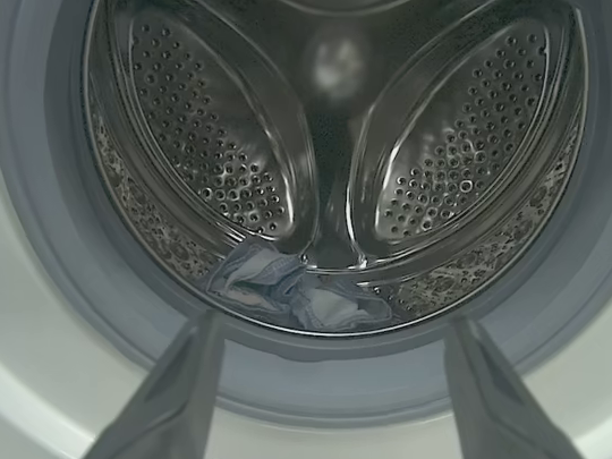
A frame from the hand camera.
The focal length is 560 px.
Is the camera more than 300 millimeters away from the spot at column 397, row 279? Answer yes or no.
Yes.
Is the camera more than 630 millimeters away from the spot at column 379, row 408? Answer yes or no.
No.
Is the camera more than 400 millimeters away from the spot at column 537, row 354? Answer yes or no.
No.
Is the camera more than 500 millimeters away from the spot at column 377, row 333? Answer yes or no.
No.
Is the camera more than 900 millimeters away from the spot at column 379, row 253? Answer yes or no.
No.
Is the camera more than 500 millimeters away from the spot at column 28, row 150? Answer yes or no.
No.
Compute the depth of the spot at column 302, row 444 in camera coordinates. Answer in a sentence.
Relative to the camera, the spot at column 302, row 444 sits at a depth of 367 millimeters.
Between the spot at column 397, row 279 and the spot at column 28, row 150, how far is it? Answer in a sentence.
Measured point to point, the spot at column 28, row 150 and the spot at column 397, row 279 are 287 millimeters apart.
